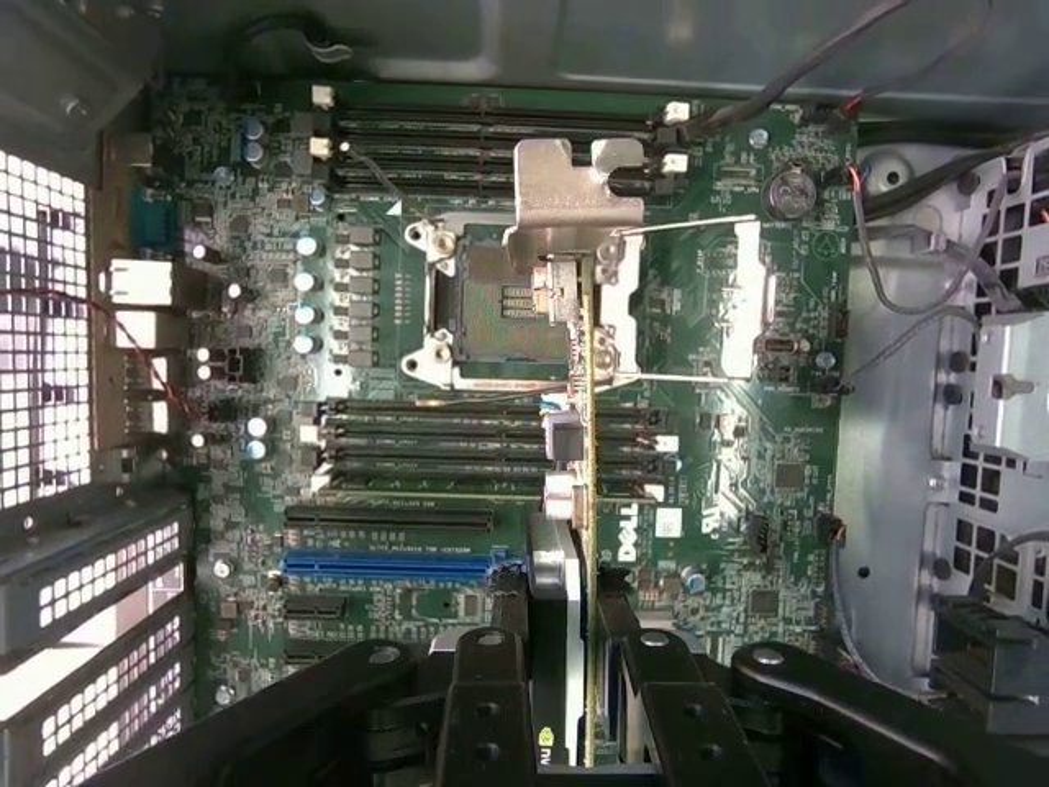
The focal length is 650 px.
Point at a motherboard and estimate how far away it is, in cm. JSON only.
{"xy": [387, 381], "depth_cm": 28.0}
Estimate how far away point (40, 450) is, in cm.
21.7
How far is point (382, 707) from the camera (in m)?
0.093
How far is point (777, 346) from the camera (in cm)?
27.1
